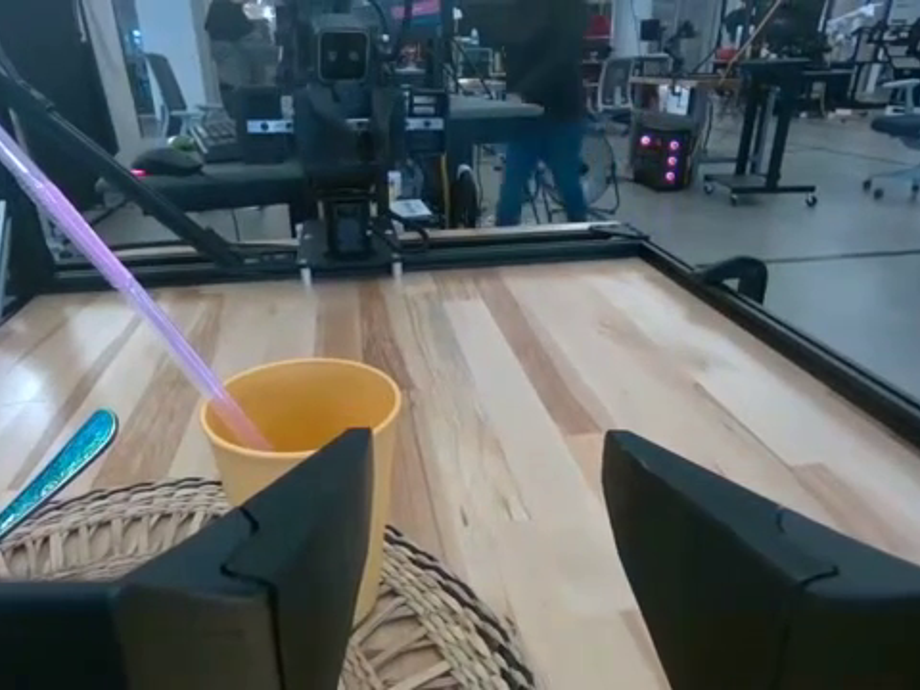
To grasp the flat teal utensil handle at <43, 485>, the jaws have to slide left.
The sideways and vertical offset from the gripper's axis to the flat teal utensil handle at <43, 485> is 0.15 m left and 0.07 m down.
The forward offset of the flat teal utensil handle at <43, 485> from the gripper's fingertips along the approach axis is 0.10 m.
